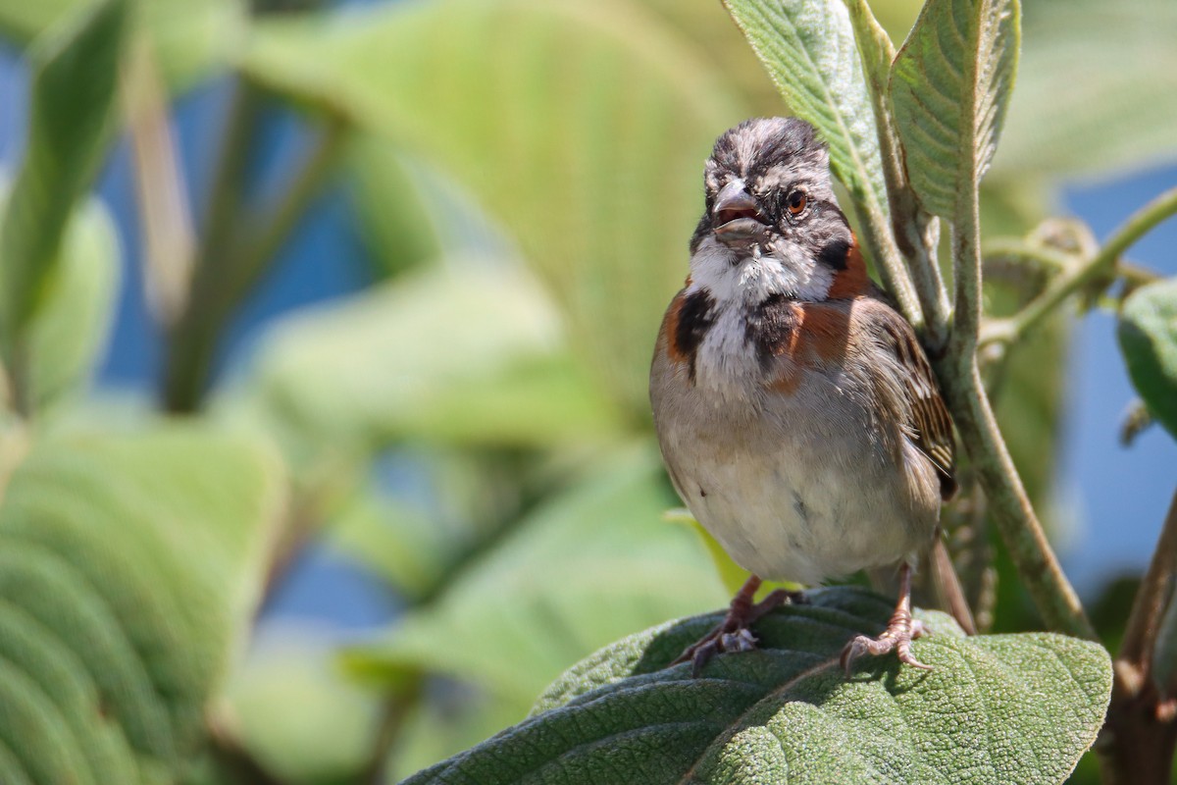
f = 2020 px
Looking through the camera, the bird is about 34.1 cm away.
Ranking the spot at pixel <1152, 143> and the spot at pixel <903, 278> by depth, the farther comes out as the spot at pixel <1152, 143>.
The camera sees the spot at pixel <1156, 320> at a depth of 31.3 cm.
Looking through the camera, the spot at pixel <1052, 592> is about 30.9 cm away.
